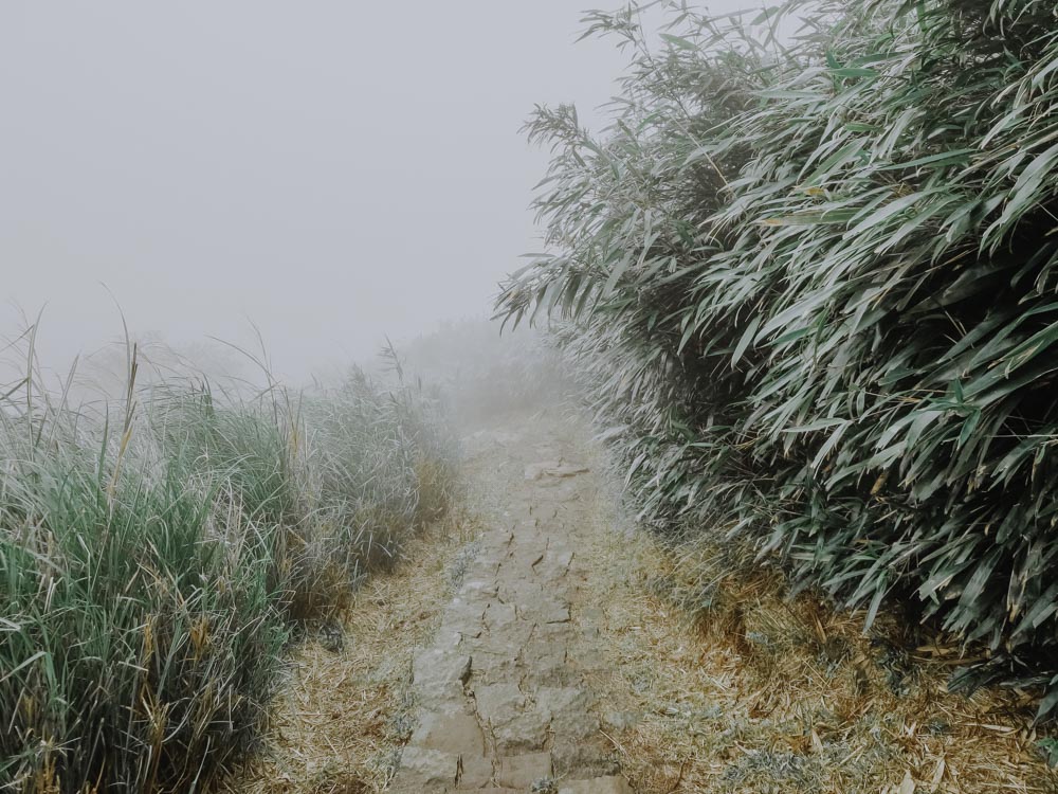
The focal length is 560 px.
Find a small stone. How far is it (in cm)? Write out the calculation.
Position in the image: (450, 734)
Endpoints: (415, 729), (484, 738)
Span in pixels = √((484 - 415)² + (738 - 729)²) = 70 px
True span ≈ 32.0 cm
Depth = focal length · true span / span in pixels = 560 · 32.0 / 70 = 256.0 cm
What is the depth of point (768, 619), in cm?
268.0
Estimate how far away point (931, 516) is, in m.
2.039
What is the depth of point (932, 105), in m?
1.793
